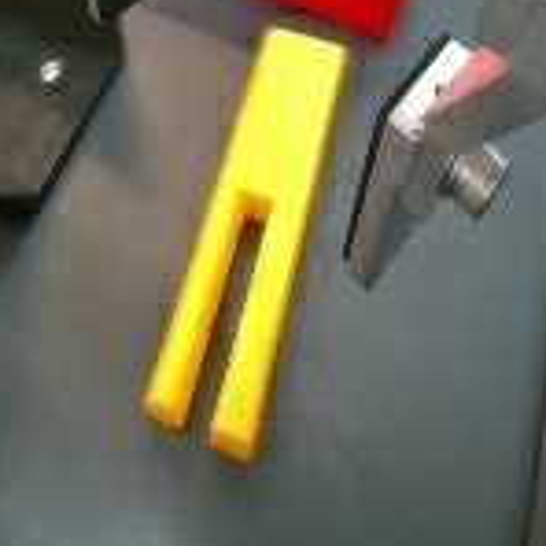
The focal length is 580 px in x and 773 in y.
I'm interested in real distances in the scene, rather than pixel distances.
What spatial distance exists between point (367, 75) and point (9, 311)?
0.18 metres

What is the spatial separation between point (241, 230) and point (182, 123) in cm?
5.3

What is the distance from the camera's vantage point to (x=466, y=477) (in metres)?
0.21

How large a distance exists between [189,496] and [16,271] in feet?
0.33

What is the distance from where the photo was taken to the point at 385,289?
237mm

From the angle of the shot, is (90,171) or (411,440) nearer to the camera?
(411,440)

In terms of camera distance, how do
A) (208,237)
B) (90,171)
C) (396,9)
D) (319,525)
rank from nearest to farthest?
(319,525), (208,237), (90,171), (396,9)

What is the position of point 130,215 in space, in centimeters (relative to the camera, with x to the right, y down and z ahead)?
(-6.2, -1.9, 24.4)

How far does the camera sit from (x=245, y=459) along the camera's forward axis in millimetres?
204

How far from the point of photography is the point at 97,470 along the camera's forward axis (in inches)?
7.94

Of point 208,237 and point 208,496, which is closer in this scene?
point 208,496

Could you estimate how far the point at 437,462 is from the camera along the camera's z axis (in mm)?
211

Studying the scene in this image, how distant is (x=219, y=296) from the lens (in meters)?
0.22

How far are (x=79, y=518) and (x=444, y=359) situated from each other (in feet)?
0.46

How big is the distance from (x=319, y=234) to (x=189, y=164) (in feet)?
0.20

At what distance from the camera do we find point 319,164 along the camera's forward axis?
24.4cm

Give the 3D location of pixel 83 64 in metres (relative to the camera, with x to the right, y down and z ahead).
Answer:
(-0.093, -0.076, 0.268)

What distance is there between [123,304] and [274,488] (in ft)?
0.26

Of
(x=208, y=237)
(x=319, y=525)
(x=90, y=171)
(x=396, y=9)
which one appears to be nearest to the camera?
(x=319, y=525)

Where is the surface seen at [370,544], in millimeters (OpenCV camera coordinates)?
(32, 67, 199)

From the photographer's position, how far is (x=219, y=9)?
0.977 feet

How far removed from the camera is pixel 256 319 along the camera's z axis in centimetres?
21.1
